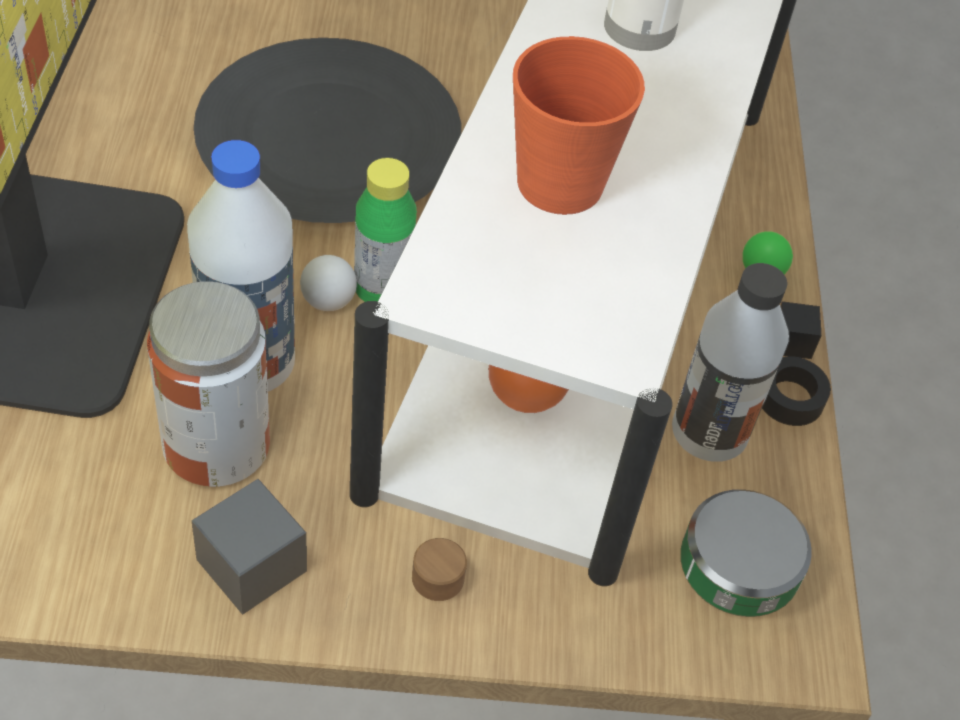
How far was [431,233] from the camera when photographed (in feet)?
3.024

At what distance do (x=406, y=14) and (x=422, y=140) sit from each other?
0.176 meters

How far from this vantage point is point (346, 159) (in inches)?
48.41

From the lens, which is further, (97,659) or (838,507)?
(838,507)

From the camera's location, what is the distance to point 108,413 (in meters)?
1.058

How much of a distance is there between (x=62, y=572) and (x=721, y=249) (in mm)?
577

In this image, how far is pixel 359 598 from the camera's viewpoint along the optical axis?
3.228 feet

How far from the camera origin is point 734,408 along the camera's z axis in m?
1.025

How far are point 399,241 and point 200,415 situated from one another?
217mm

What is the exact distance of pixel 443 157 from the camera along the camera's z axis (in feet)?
4.029

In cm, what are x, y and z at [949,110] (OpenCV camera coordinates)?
(76.9, -40.9, 241.4)

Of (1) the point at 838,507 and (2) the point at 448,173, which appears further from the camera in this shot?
(1) the point at 838,507

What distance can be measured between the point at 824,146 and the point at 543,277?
5.059 ft

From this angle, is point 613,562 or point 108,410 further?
point 108,410

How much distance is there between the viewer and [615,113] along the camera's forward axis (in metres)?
0.929

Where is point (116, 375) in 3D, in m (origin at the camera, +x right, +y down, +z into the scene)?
(-0.263, 0.011, 1.067)

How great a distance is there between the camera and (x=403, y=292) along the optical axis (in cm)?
89.0
